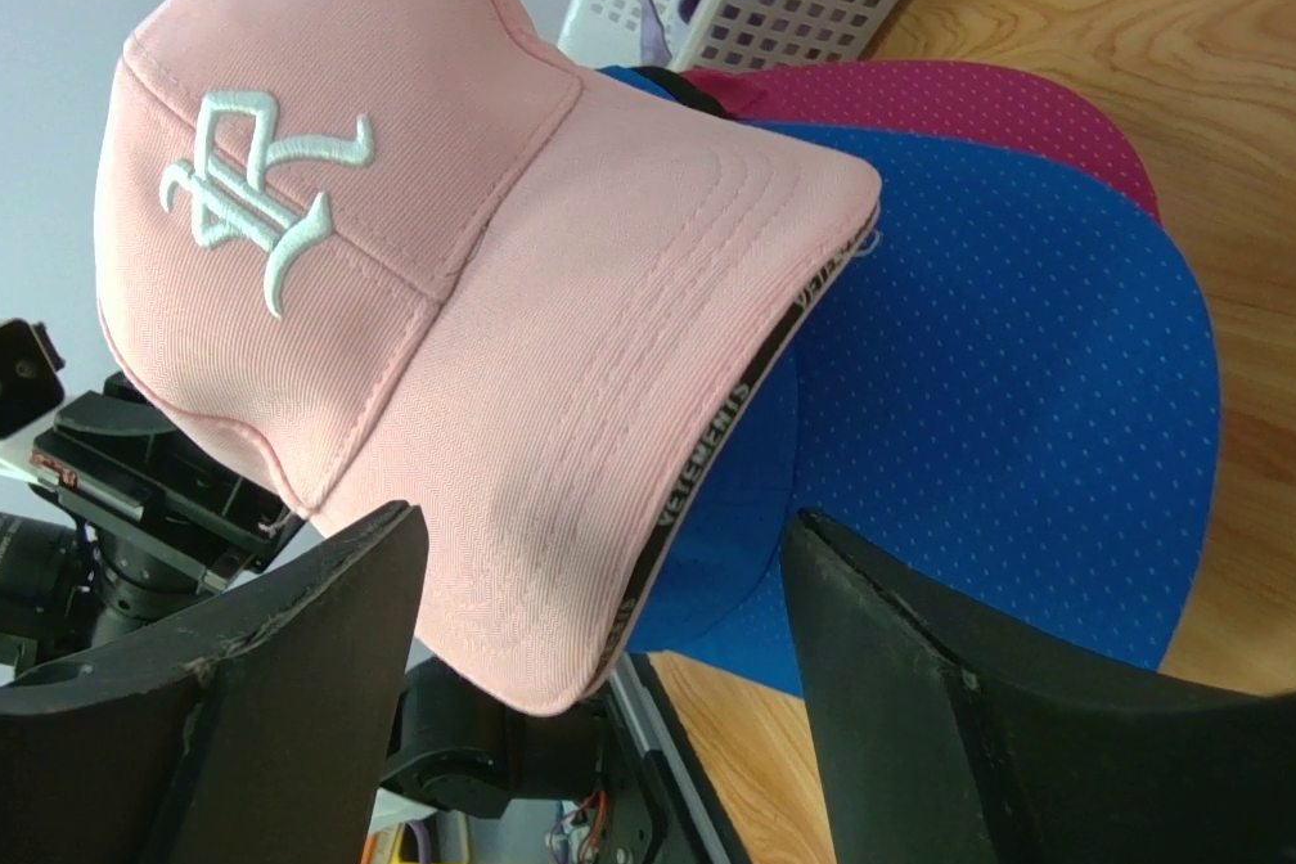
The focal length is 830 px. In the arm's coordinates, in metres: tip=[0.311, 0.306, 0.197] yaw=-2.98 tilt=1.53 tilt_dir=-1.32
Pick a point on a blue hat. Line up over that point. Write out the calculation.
Blue hat: pixel (984, 413)
Where the gripper would land: (1266, 653)
Gap right in the picture ~ 0.033 m (measured parallel to the ground, though from here the point appears left of the landing spot)
Gap up in the picture ~ 0.021 m
Picture right, in the arm's axes = (cos(yaw), sin(yaw)) = (cos(-2.98), sin(-2.98)) = (-0.987, -0.161)
Picture up, in the arm's axes = (-sin(yaw), cos(yaw)) = (0.161, -0.987)
Move = gap right * picture right + gap up * picture up = 0.033 * (-0.987, -0.161) + 0.021 * (0.161, -0.987) = (-0.029, -0.026) m
Target = tip + move = (0.311, 0.306) + (-0.029, -0.026) = (0.282, 0.280) m
Length of the move = sqrt((-0.029)**2 + (-0.026)**2) = 0.039 m
Lined up before the move (within 0.02 m)? 0.039 >= 0.02, so no
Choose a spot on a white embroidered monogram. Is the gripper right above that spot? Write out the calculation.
White embroidered monogram: pixel (234, 210)
Where the gripper would land: (1266, 653)
Gap right in the picture ~ -0.011 m
Gap up in the picture ~ 0.062 m
Picture right, in the arm's axes = (cos(yaw), sin(yaw)) = (cos(-2.98), sin(-2.98)) = (-0.987, -0.161)
Picture up, in the arm's axes = (-sin(yaw), cos(yaw)) = (0.161, -0.987)
Move = gap right * picture right + gap up * picture up = -0.011 * (-0.987, -0.161) + 0.062 * (0.161, -0.987) = (0.021, -0.059) m
Target = tip + move = (0.311, 0.306) + (0.021, -0.059) = (0.332, 0.247) m
Length of the move = sqrt(0.021**2 + (-0.059)**2) = 0.063 m
Lined up (within 0.02 m)? 0.063 >= 0.02, so no
